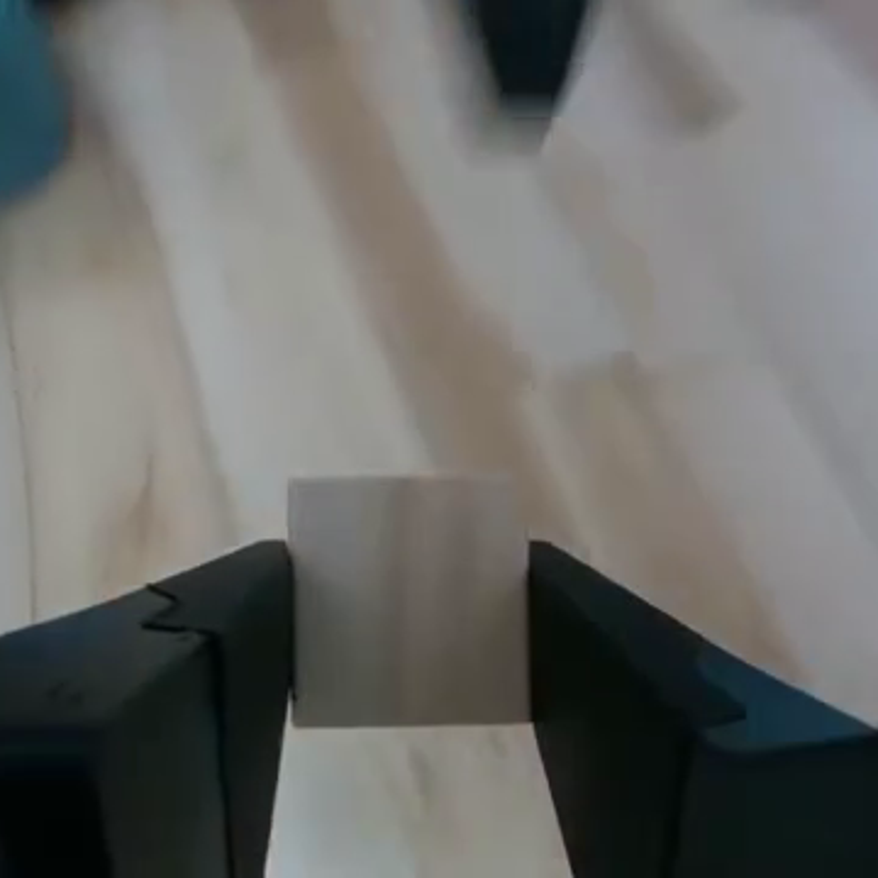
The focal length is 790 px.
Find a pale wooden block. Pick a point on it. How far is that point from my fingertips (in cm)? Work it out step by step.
Where the fingertips would meet: pixel (397, 586), depth ≈ 11.0 cm
Pale wooden block: pixel (406, 545), depth ≈ 9.5 cm
Forward = object depth − fingertip depth = 9.5 − 11.0 = -1.5 cm
Right of the fingertips ≈ 0.0 cm
Down from the fingertips ≈ -0.7 cm
Straight-line distance = √(forward² + right² + down²) = √((-1.5)² + 0.0² + (-0.7)²) = 1.7 cm
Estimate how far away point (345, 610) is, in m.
0.095
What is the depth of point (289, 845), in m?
0.243
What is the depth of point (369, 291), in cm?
31.5
